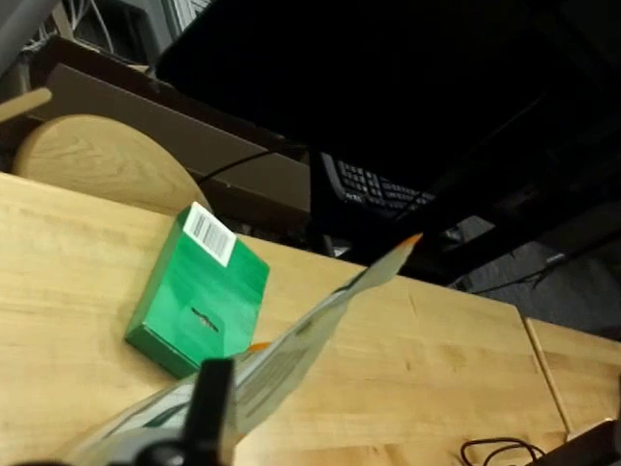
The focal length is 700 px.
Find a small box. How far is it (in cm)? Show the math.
Location: (196, 312)
Endpoints: (151, 273), (256, 322)
Apparent span = √((256 − 151)² + (322 − 273)²) = 116 px
Actual span ≈ 8.4 cm
Depth = focal length × actual span / apparent span = 700 × 8.4 / 116 = 50.7 cm
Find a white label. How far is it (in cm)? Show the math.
Location: (204, 228)
Endpoints: (188, 214), (231, 252)
Apparent span = √((231 − 188)² + (252 − 214)²) = 57 px
Actual span ≈ 4.1 cm
Depth = focal length × actual span / apparent span = 700 × 4.1 / 57 = 50.4 cm
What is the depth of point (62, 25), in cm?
176.4
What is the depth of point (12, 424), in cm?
36.6
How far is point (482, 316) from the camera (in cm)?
87.8
